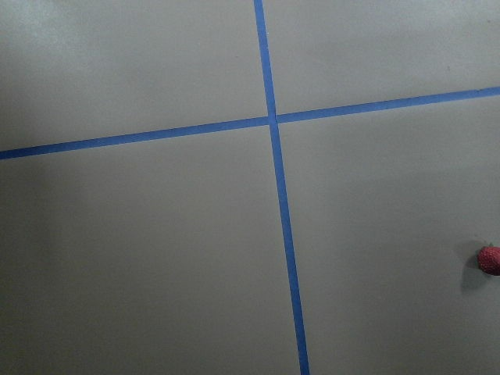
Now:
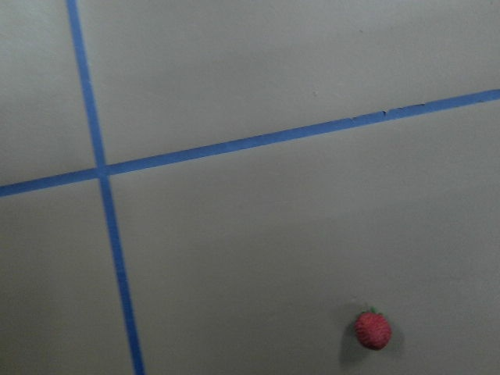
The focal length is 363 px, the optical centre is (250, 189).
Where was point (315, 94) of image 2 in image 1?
[449, 68]
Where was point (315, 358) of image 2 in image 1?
[440, 284]
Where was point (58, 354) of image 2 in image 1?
[226, 266]
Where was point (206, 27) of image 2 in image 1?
[363, 11]
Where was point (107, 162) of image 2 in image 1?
[277, 113]
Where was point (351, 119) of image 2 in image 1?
[478, 90]
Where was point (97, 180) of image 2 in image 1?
[268, 126]
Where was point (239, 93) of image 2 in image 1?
[388, 64]
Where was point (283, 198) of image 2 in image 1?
[420, 150]
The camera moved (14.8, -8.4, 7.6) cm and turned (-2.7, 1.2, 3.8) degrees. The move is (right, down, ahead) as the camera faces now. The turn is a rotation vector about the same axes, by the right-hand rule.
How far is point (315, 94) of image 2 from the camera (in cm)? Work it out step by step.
Same point in image 1: (449, 68)
Lens distortion: small
Corrected for the turn = (449, 68) rotated by (2.7, -1.2, -3.8) degrees = (434, 37)
Shift in x = 434 − 315 = 119 px
Pixels from centre = 434 − 250 = 184 px
Depth = (focal length × move right − pixels from centre × move ahead) ÷ shift = (363 × 14.8 − 184 × 7.6) ÷ 119 = (5372.4 − 1398.4) ÷ 119 = 3974 ÷ 119 = 33.4 cm
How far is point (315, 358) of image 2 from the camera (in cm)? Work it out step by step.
Same point in image 1: (440, 284)
Lens distortion: small
Corrected for the turn = (440, 284) rotated by (2.7, -1.2, -3.8) degrees = (434, 253)
Shift in x = 434 − 315 = 119 px
Pixels from centre = 434 − 250 = 184 px
Depth = (focal length × move right − pixels from centre × move ahead) ÷ shift = (363 × 14.8 − 184 × 7.6) ÷ 119 = (5372.4 − 1398.4) ÷ 119 = 3974 ÷ 119 = 33.4 cm
